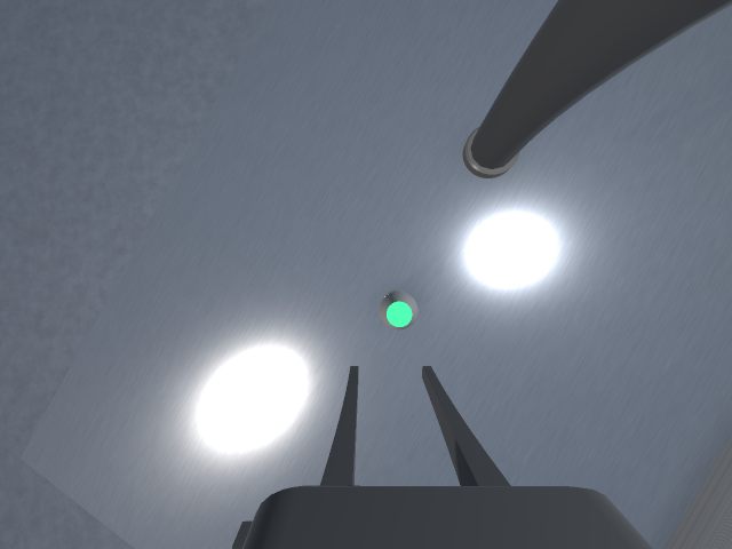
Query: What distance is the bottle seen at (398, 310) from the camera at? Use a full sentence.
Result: The distance between the lens and the bottle seen at (398, 310) is 310 millimeters.
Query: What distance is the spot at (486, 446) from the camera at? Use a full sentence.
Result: The distance between the lens and the spot at (486, 446) is 446 millimeters.
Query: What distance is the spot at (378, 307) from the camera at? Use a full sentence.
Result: The distance between the lens and the spot at (378, 307) is 476 millimeters.
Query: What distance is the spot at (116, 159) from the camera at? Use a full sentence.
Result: The distance between the lens and the spot at (116, 159) is 1400 millimeters.
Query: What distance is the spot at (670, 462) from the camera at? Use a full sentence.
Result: The distance between the lens and the spot at (670, 462) is 417 millimeters.
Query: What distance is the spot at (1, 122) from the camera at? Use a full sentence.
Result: The distance between the lens and the spot at (1, 122) is 1488 millimeters.
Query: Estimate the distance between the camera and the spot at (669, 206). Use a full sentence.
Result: The spot at (669, 206) lies at roughly 434 millimeters from the camera.
